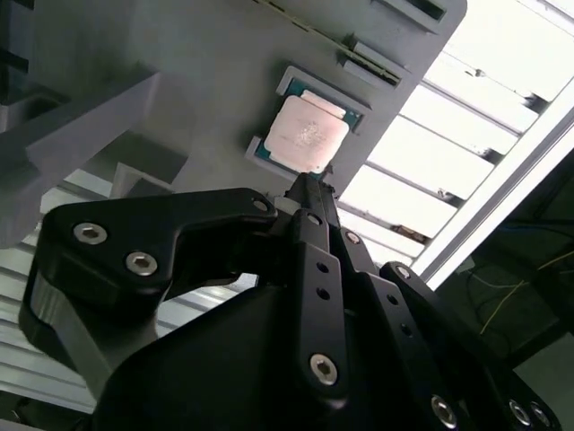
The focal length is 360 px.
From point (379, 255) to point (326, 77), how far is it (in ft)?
0.497

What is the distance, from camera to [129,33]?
20.5 centimetres

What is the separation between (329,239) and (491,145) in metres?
0.177

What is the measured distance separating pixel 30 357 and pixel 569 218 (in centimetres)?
144.3

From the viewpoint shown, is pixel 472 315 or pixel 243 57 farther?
pixel 472 315

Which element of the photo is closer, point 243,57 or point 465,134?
point 243,57

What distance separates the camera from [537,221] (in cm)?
114.4

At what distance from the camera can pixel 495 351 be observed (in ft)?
5.178

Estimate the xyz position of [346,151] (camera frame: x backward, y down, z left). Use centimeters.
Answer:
(-23.7, -4.2, -4.1)

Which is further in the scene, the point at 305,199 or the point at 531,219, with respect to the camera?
the point at 531,219

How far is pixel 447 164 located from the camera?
0.812 ft

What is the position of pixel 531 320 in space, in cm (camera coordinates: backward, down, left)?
(-146.1, 44.3, -102.3)

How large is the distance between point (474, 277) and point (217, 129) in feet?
4.548

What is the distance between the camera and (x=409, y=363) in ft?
0.237

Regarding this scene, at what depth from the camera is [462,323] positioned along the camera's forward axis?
0.105 m

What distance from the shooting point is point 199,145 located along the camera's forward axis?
0.787 feet

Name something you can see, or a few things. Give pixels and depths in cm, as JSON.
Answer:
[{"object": "chip", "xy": [307, 135], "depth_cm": 21.8}]

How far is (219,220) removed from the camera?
0.317 ft
